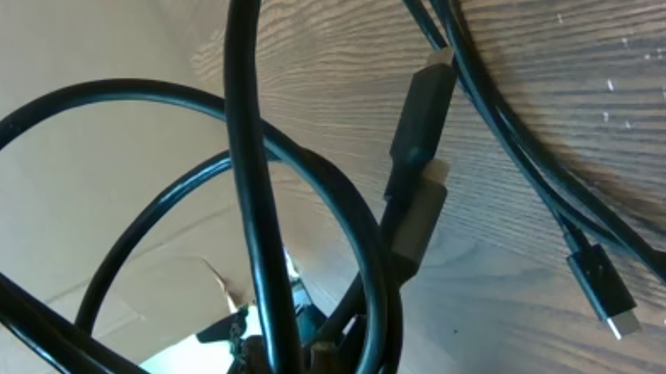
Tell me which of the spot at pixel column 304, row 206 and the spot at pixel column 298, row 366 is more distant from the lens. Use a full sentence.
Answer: From the camera's viewpoint, the farther of the spot at pixel column 304, row 206 and the spot at pixel column 298, row 366 is the spot at pixel column 304, row 206.
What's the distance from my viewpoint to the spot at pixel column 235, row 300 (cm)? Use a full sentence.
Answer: The photo places the spot at pixel column 235, row 300 at a depth of 86.1 cm.
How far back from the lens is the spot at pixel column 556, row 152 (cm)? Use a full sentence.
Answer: The spot at pixel column 556, row 152 appears at a camera distance of 19.0 cm.
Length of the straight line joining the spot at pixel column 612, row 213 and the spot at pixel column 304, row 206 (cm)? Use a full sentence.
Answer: A string stretched from the spot at pixel column 612, row 213 to the spot at pixel column 304, row 206 would measure 42.6 cm.
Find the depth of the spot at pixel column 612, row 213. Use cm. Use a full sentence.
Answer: From where the picture was taken, the spot at pixel column 612, row 213 is about 17.8 cm away.
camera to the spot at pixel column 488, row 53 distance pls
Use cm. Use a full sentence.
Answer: In this image, the depth of the spot at pixel column 488, row 53 is roughly 19.4 cm.
